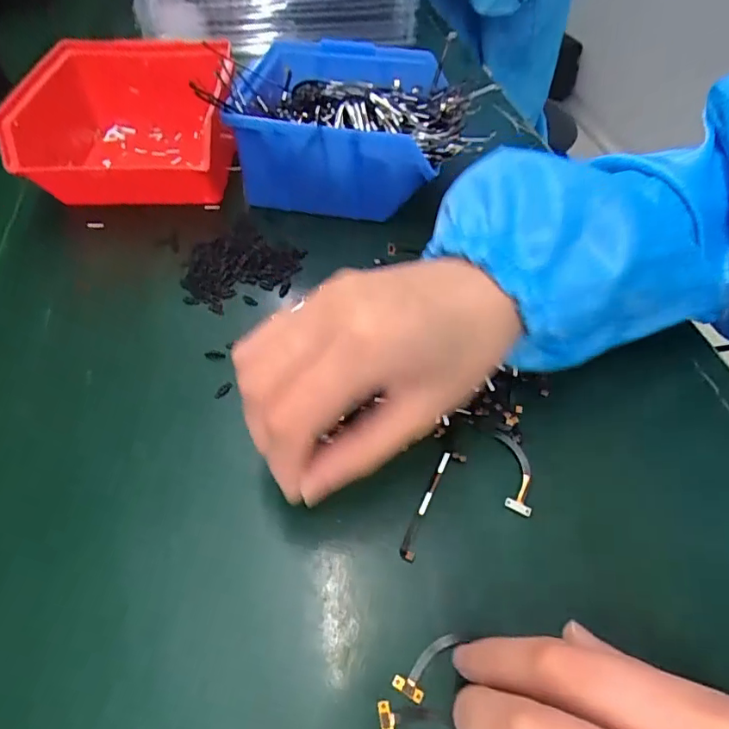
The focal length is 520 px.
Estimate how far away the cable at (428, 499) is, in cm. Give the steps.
Edge pixels: (455, 452), (401, 558)
True size: about 5.1 cm
Size in the image = sqrt((455 - 401)^2 + (558 - 452)^2) = 119 px
Depth = focal length * true size / size in the image = 520 * 5.1 / 119 = 22.3 cm
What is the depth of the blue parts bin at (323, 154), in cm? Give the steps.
Edge pixels: (241, 171), (437, 171)
True size: about 13.6 cm
Size in the image = 437 - 241 = 196 px
Depth = focal length * true size / size in the image = 520 * 13.6 / 196 = 36.1 cm
